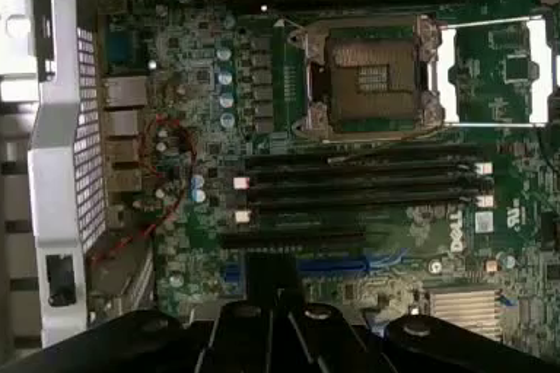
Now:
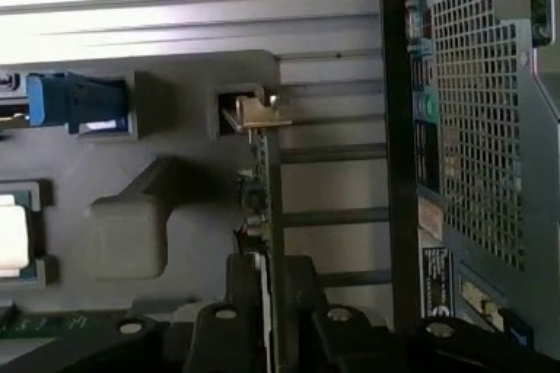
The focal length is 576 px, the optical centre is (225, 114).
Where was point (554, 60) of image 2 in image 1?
[57, 93]
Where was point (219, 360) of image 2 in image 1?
on the gripper
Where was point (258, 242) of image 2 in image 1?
out of view
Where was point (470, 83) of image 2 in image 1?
hidden
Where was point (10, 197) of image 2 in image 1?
out of view
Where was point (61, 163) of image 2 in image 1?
out of view
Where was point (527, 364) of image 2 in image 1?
on the gripper
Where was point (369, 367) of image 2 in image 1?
on the gripper
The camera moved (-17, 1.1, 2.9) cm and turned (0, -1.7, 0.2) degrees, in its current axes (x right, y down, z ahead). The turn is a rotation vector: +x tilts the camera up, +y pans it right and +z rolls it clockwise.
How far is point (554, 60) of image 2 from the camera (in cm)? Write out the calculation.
Same point in image 1: (57, 93)
Lens distortion: small
Without the rotation = (57, 93) rotated by (0, 1.7, -0.2) degrees = (75, 94)
Disparity in x = 75 - 554 = -479 px
Pixels from centre = 75 - 225 = -150 px
Depth = (focal length * move right - pixels from centre * move ahead) / disparity = (576 * (-17) - (-150) * 2.9) / (-479) = (-9792 - (-435)) / (-479) = -9357 / (-479) = 19.5 cm
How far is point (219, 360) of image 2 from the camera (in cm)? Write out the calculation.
Same point in image 1: it moves with the camera, so can't triangulate
Depth by eye: about 9.2 cm
